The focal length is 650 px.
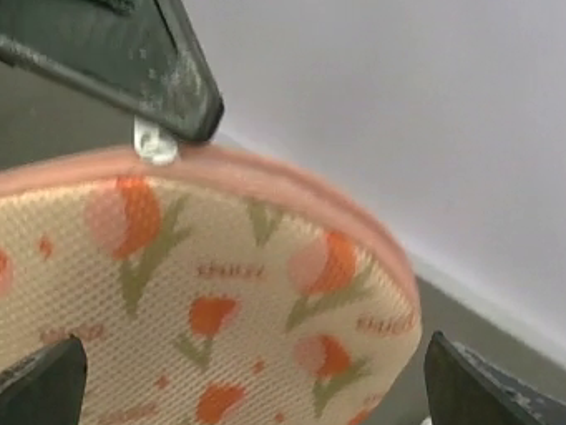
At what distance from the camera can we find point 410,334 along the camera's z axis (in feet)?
0.76

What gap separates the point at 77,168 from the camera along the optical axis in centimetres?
18.3

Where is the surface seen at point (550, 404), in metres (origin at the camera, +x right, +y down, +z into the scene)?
(0.043, 0.031, 0.102)

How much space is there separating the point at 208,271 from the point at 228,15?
18.53 inches

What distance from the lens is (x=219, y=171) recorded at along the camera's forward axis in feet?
0.59

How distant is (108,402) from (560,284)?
0.50 metres

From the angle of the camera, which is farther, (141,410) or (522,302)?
(522,302)

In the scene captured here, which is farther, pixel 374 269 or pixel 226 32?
pixel 226 32

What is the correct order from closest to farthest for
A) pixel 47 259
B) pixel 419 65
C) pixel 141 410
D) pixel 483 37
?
pixel 47 259
pixel 141 410
pixel 483 37
pixel 419 65

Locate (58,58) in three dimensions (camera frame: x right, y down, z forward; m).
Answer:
(-0.059, -0.040, 0.173)

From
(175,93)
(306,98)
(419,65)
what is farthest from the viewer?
(306,98)

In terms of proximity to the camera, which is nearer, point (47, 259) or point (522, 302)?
point (47, 259)

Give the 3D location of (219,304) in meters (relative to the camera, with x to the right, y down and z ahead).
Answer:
(-0.021, 0.031, 0.214)

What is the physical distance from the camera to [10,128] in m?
0.62

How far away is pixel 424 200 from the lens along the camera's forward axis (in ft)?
2.08

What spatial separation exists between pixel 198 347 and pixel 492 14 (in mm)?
391

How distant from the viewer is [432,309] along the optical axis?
2.021 ft

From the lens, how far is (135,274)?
7.85 inches

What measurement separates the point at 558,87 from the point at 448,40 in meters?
0.09

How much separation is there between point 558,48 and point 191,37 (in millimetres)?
405

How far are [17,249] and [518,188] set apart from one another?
48.1cm

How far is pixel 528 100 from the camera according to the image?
531 millimetres

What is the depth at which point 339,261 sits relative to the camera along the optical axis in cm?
20.0
